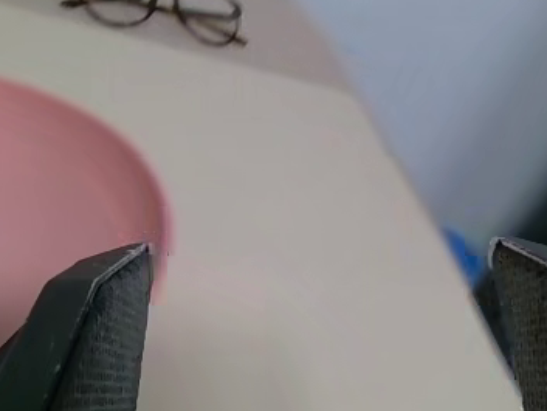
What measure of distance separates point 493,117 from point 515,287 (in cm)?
81.2

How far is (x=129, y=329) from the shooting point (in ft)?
0.284

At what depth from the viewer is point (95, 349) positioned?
0.071 m

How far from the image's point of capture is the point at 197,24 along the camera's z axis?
47.6 cm

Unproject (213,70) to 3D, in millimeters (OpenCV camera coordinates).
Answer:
(-41, -92, 421)

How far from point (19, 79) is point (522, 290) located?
29.5 centimetres

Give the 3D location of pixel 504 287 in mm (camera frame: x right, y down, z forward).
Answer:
(38, 13, 100)

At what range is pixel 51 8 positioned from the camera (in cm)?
40.6

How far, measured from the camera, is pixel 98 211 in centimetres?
22.8

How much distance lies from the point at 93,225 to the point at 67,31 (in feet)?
0.694

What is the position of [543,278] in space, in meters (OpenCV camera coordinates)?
(0.038, 0.010, 0.085)

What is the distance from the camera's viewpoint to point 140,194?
22.4 centimetres

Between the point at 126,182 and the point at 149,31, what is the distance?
0.235 m

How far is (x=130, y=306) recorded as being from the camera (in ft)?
0.286

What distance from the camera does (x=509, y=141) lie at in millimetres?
881

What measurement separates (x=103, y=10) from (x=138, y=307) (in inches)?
15.24

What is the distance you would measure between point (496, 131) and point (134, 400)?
2.807ft

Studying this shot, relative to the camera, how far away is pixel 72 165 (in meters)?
0.242
